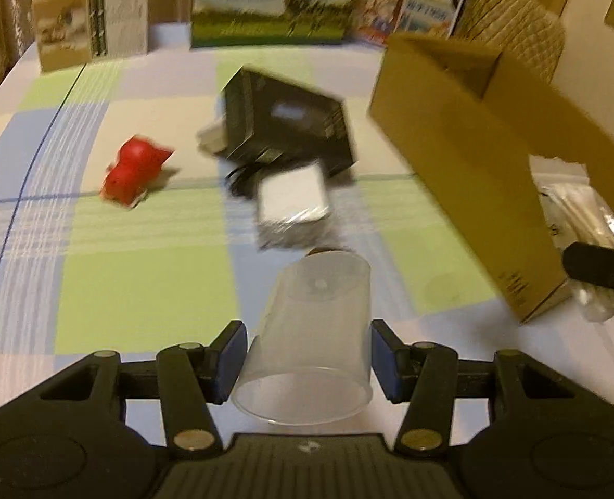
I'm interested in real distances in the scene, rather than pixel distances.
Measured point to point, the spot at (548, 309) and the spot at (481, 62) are 0.359 m apart.
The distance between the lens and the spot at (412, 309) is 0.319 m.
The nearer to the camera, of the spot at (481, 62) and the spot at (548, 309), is the spot at (548, 309).
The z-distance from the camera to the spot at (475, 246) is 0.364 m.
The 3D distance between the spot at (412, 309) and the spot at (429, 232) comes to 0.099 m.
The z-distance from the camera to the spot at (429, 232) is 0.382 m.
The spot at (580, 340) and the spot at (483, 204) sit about 0.182 m from each other.
